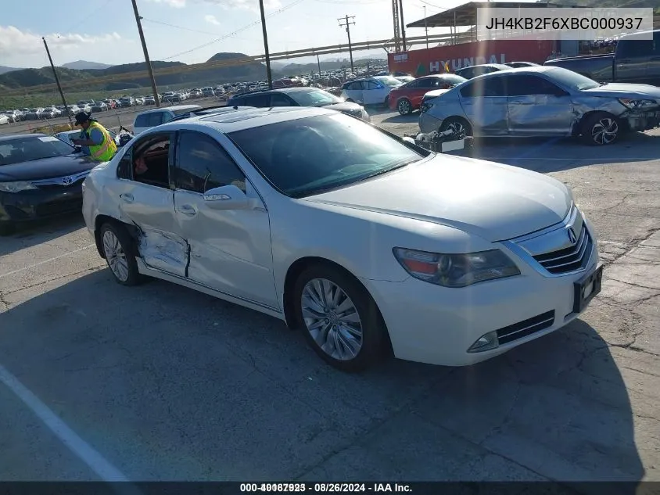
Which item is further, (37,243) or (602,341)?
(37,243)

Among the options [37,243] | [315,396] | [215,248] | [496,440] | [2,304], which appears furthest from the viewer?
[37,243]

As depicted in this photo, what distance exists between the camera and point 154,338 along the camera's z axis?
455 cm

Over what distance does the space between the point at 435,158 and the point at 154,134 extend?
2.59 metres

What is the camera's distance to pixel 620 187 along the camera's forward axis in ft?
23.6

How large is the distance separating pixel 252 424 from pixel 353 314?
881mm

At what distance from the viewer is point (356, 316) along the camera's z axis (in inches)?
132

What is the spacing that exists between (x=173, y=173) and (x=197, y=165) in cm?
34

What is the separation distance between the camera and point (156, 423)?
3376 mm

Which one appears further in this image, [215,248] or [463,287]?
[215,248]

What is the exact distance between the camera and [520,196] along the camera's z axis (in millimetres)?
3470

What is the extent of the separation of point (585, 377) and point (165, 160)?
12.2ft

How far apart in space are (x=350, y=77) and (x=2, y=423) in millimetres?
64499

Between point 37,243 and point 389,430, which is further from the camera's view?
point 37,243

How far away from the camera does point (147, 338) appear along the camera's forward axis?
4581 mm

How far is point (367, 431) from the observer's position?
3.07 metres

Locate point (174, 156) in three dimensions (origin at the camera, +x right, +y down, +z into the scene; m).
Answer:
(-1.33, -0.77, 4.72)

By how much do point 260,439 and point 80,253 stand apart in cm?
530

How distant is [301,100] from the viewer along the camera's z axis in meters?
14.2

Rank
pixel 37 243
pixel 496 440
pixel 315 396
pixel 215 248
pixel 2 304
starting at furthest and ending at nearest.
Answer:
pixel 37 243 > pixel 2 304 > pixel 215 248 > pixel 315 396 > pixel 496 440

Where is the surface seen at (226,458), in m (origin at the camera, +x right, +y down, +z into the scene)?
(-0.56, 1.14, 2.98)

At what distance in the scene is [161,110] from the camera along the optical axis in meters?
14.6

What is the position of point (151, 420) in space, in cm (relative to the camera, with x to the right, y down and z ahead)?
(-110, 107, 341)
